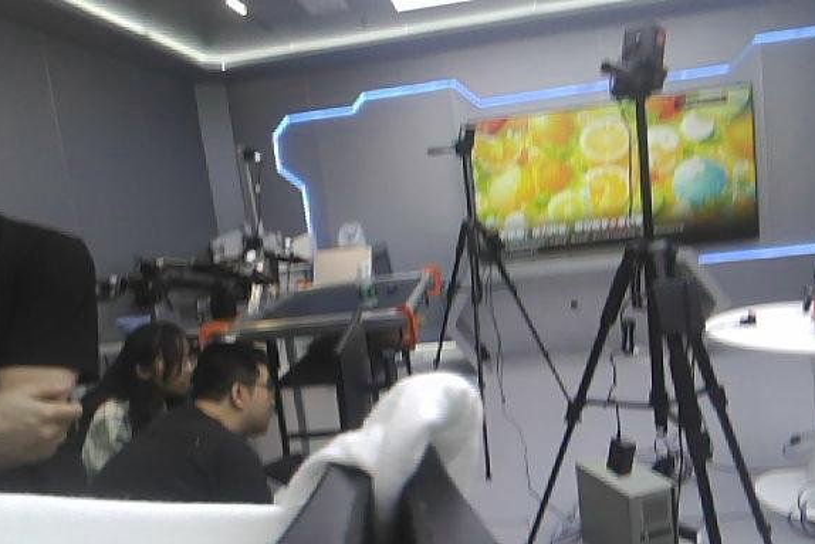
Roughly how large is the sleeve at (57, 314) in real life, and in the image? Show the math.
True span: about 19.0 cm
Endpoints: (48, 365), (72, 238)
Span in pixels = sqrt((72 - 48)^2 + (365 - 238)^2) = 129 px
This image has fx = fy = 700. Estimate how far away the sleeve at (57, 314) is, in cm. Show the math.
Depth = focal length * true span / span in pixels = 700 * 19.0 / 129 = 103.1 cm
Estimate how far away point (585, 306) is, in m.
4.71
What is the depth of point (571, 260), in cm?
471.9
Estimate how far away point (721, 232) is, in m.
4.50
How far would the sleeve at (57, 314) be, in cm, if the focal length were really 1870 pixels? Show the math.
Depth = focal length * true span / span in pixels = 1870 * 19.0 / 129 = 275.4 cm
